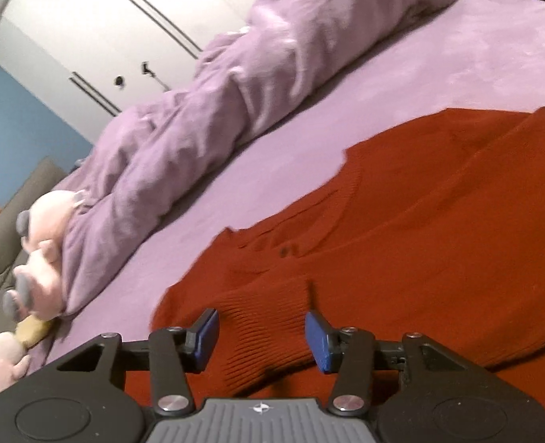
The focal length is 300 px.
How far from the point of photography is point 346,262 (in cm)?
20.5

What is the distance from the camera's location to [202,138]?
0.491m

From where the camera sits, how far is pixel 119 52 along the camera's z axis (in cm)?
169.5

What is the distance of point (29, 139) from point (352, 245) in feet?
8.322

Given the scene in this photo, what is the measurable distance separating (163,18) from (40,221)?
162.3cm

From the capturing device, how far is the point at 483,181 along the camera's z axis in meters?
0.154

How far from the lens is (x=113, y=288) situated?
58.8 cm

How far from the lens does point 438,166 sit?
0.645 ft

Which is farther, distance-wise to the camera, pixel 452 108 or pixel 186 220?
pixel 186 220

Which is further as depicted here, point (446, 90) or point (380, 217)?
point (446, 90)

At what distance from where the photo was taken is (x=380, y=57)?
38.6 centimetres

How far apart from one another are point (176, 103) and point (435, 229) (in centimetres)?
76.1

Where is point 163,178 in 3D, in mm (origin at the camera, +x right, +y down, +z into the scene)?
(-202, -83, 523)

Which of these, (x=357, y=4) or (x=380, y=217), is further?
(x=357, y=4)

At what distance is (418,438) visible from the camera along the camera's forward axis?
0.129ft

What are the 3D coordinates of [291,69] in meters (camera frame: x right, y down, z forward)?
(0.031, -0.243, 0.428)

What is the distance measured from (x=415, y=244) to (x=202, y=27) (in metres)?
2.045
